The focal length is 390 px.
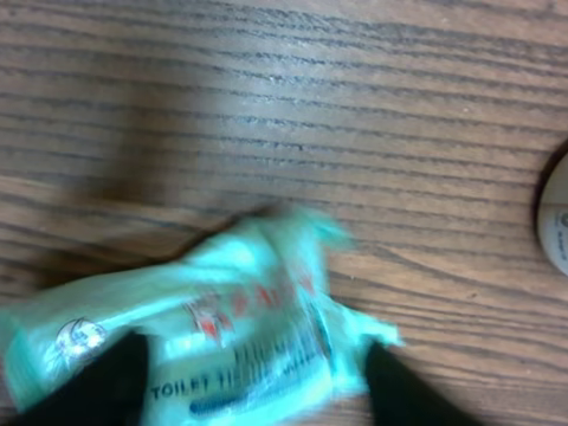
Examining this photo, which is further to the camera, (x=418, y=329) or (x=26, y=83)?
(x=418, y=329)

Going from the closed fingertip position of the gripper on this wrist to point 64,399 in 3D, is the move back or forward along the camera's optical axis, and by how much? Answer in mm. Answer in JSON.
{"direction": "back", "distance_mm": 30}

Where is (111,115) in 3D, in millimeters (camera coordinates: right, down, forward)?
(-56, -32, 121)

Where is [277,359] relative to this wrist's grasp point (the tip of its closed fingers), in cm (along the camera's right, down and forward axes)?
(0.6, 1.1, 2.2)

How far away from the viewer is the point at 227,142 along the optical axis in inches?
5.20

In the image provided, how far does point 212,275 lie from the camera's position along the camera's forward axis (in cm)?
12.3

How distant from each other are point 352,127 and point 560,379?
0.550 feet

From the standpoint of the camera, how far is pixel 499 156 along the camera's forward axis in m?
0.16

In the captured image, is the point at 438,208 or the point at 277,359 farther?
the point at 438,208

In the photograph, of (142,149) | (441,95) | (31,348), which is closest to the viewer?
(31,348)

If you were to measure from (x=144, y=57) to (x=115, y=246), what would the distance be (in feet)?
0.21

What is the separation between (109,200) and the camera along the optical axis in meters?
0.13

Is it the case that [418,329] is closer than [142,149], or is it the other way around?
[142,149]

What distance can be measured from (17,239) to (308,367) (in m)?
0.10

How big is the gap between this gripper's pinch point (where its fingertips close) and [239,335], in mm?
24

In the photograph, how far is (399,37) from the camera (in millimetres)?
139

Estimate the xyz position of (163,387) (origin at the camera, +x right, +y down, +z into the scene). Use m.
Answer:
(-0.035, 0.050, 0.108)

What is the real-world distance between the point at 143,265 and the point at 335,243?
0.236 feet

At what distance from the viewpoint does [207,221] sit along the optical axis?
5.36 inches

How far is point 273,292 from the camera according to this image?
4.91 inches

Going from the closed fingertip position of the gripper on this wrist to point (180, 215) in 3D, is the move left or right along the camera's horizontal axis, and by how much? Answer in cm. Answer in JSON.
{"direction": "left", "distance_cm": 2.9}

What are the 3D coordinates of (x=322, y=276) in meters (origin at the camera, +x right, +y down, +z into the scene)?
(0.015, 0.025, 0.152)

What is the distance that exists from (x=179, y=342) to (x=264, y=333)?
2.6cm

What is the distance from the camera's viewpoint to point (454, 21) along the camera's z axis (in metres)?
0.14

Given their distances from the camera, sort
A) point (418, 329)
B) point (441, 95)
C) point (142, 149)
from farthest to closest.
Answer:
point (418, 329)
point (441, 95)
point (142, 149)

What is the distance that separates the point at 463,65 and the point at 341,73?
4.8 cm

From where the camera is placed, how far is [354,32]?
0.442ft
